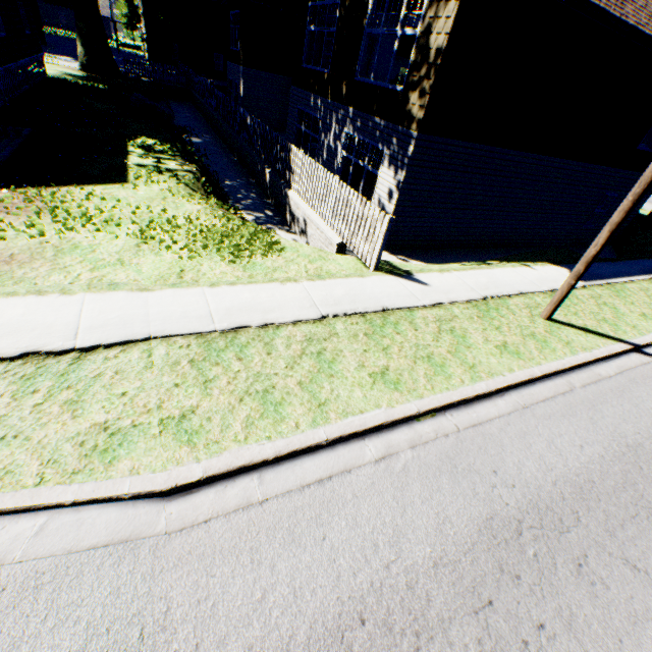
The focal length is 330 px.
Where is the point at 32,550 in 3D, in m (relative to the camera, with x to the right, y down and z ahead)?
(-2.28, 1.74, 2.53)

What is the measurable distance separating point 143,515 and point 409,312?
497cm

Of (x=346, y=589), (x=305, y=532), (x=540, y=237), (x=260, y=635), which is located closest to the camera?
(x=260, y=635)

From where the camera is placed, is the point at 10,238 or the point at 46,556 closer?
the point at 46,556

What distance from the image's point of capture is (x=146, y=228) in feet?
22.4

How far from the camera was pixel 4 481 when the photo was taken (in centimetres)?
278

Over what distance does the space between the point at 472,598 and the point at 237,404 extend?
9.53 ft

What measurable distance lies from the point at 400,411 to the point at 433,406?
20.1 inches

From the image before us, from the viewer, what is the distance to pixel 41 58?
18.8 meters

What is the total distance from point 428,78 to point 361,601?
10.5 meters

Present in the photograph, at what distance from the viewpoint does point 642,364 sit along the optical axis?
21.5ft

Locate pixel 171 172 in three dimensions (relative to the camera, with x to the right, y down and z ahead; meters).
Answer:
(-4.78, -4.75, 10.09)

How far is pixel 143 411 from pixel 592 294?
1047 centimetres

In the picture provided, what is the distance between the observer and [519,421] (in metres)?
4.65

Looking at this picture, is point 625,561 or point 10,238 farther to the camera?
point 10,238

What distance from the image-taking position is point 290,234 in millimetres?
10594

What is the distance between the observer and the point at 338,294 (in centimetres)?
618

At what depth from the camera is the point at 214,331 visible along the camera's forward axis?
4738mm

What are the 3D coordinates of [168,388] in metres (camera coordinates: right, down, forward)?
(-1.84, 0.73, 3.82)

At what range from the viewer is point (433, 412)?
4461 mm

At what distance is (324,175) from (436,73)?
11.9ft

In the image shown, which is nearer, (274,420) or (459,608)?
(459,608)

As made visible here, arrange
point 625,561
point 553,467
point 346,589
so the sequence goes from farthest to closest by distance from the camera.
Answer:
point 553,467 > point 625,561 > point 346,589
